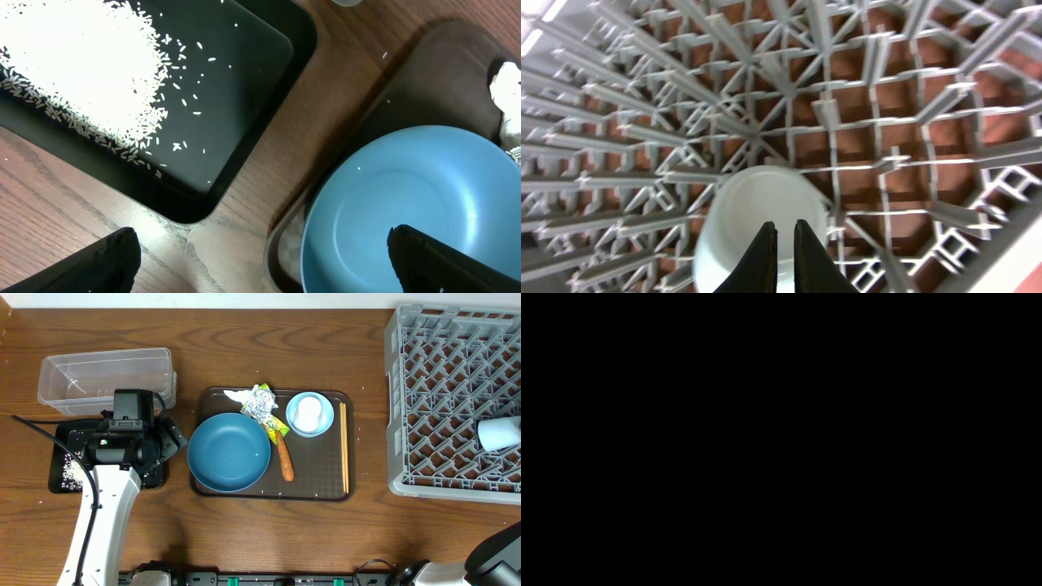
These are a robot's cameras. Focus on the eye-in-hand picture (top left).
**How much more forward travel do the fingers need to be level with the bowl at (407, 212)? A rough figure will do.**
Around 13 cm.

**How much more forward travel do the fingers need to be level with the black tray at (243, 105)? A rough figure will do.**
Around 15 cm.

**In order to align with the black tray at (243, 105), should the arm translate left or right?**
Left.

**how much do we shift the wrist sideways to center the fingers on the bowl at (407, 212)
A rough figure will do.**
Right 14 cm.

